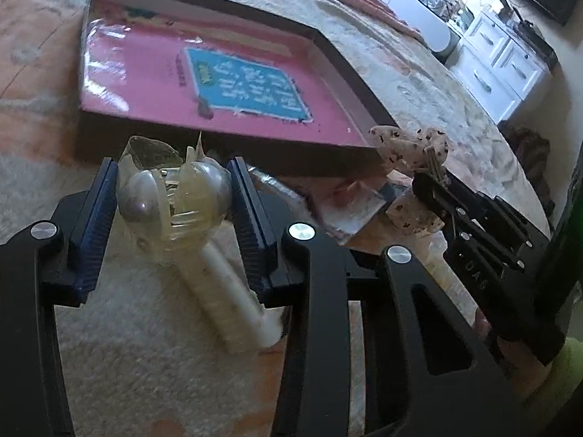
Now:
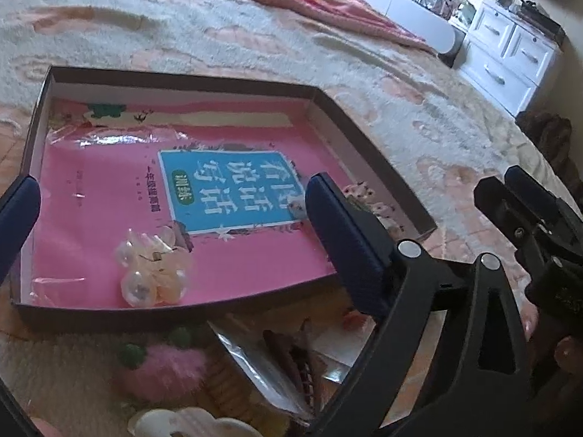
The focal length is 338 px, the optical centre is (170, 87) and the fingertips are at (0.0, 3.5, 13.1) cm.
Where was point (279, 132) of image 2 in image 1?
[282, 58]
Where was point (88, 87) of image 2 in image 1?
out of view
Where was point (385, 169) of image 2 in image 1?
[375, 105]
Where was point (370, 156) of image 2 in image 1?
[359, 88]
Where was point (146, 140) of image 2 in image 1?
[174, 39]
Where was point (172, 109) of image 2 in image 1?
[195, 22]
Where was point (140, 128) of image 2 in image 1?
[169, 30]
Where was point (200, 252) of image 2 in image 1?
[219, 120]
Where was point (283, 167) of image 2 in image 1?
[285, 81]
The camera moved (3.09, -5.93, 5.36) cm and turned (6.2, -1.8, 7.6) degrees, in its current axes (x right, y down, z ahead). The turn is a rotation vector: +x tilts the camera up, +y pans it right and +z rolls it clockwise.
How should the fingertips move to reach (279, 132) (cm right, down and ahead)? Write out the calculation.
Match in image 1: (282, 58)
Lens distortion: too large to triangulate
Depth by eye ≈ 34.1 cm
Right of the camera ≈ 11.5 cm
Down from the camera ≈ 4.7 cm
From the fingertips = (right, down, depth) − fingertips = (11.5, 4.7, 34.1) − (0.0, 3.5, 13.1) = (11.5, 1.2, 21.0) cm
Between the fingers? no
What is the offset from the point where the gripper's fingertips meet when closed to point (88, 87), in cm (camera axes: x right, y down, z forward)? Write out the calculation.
Match in image 1: out of view, so can't triangulate
Depth by eye ≈ 31.3 cm
Right of the camera = (x − centre x) × depth ÷ focal length = (88 − 170) × 31.3 ÷ 338 = -7.6 cm
Down from the camera = (y − centre y) × depth ÷ focal length = (87 − 87) × 31.3 ÷ 338 = 0.0 cm
From the fingertips = (right, down, depth) − fingertips = (-7.6, 0.0, 31.3) − (0.0, 3.5, 13.1) = (-7.6, -3.5, 18.2) cm
Between the fingers? no
